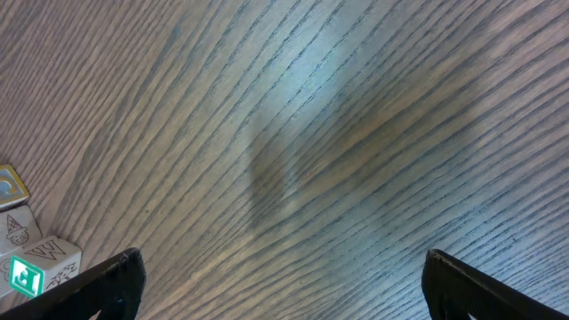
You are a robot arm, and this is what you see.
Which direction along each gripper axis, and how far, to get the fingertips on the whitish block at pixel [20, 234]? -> 0.208 metres to the left, 0.077 metres down and 0.108 metres forward.
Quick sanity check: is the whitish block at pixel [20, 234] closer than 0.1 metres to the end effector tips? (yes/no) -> No.
